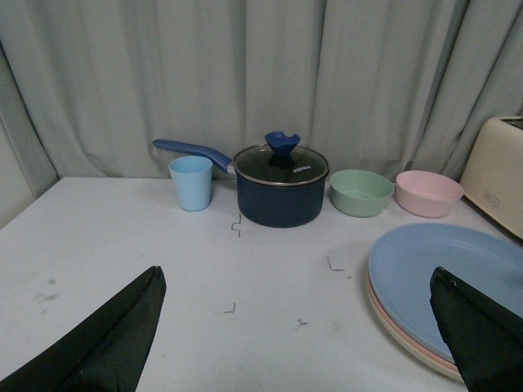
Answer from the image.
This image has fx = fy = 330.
Is the beige plate at x=409, y=338 located at the right of the gripper, in this picture?

Yes

Check the wrist cam and decide if the hand goes up or down to aim at the beige plate at x=409, y=338.

Down

how far in front of the tool tip is the beige plate at x=409, y=338, along the approach
No need to be exact.

0.14 metres

